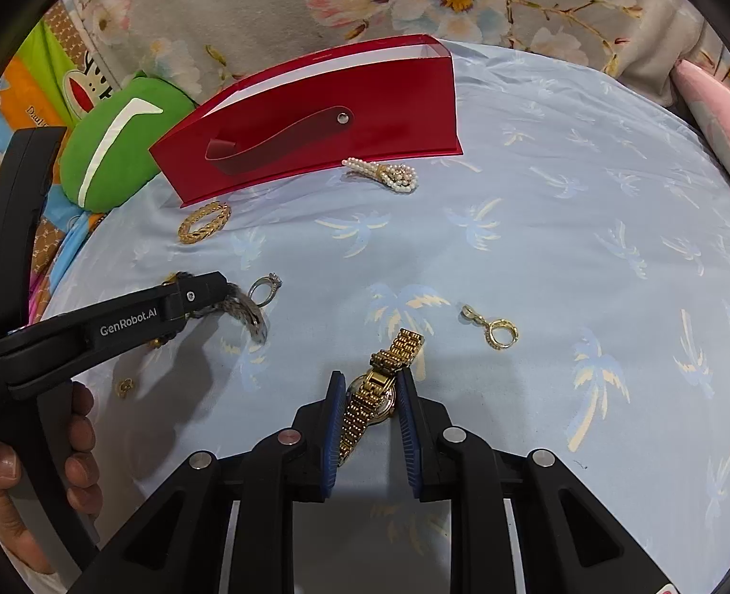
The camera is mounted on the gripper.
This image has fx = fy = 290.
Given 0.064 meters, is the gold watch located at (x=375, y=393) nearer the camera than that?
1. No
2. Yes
1.
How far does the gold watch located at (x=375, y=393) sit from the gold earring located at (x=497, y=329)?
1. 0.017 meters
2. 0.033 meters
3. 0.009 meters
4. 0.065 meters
4.
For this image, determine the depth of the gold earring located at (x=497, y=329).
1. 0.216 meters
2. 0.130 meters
2.
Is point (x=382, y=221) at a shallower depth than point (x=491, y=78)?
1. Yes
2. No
1.
